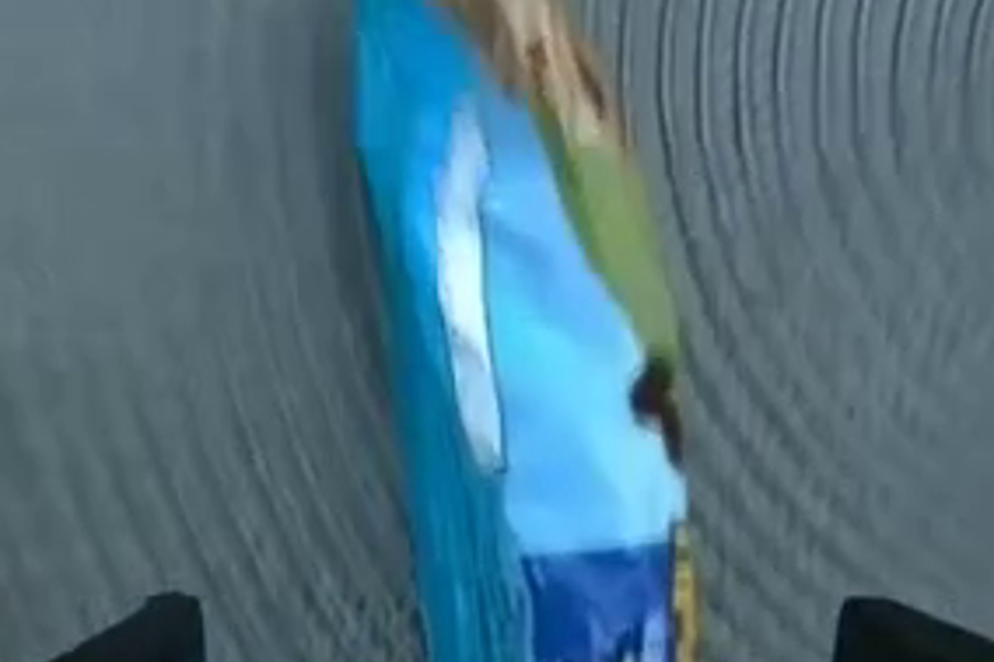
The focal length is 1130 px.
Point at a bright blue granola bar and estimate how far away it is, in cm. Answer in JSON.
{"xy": [547, 443], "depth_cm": 11.6}
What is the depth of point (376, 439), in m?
0.15
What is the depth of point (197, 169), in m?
0.14
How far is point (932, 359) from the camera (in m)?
0.15
